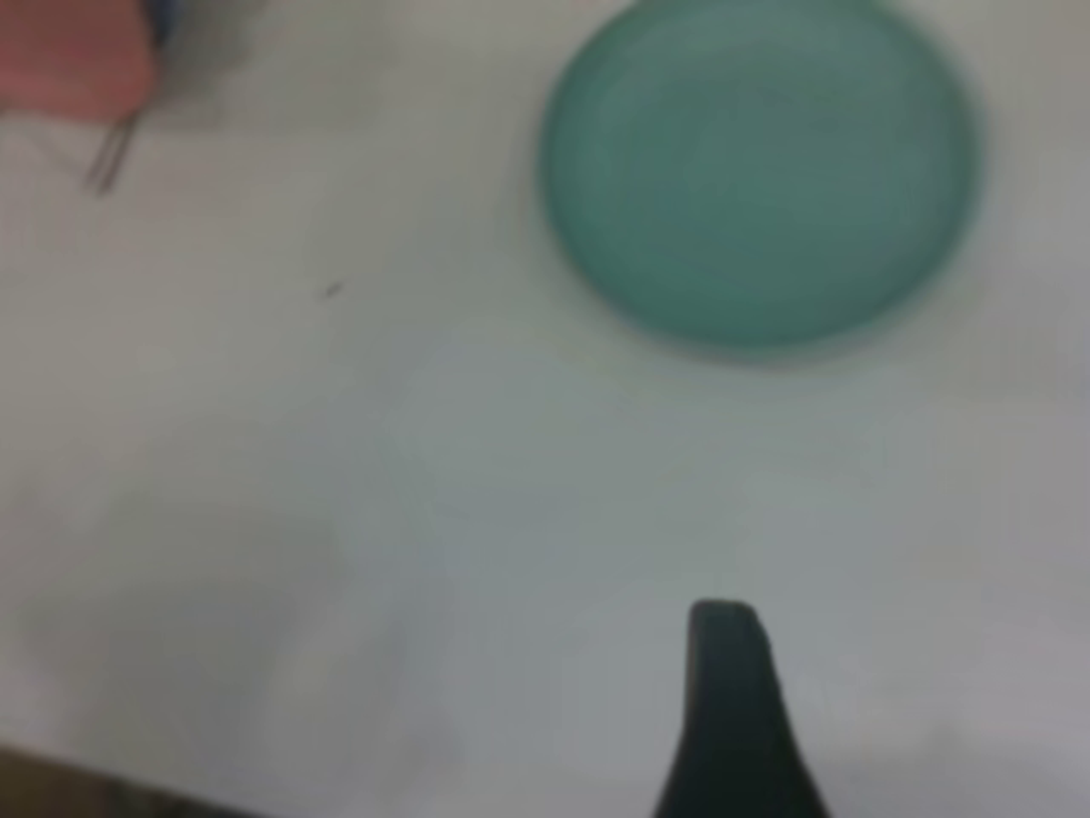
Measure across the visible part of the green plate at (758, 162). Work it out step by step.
Physical size: about 19.2 cm
Opposite edges: (542, 173), (976, 173)
Size in pixels = 976 - 542 = 434 px
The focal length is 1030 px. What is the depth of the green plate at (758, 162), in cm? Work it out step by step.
Distance = focal length * physical size / size in pixels = 1030 * 19.2 / 434 = 45.6 cm
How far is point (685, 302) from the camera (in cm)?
46.5
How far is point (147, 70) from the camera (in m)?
0.52
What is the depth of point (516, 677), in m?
0.43
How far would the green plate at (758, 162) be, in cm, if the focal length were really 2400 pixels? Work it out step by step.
Distance = focal length * physical size / size in pixels = 2400 * 19.2 / 434 = 106.2 cm
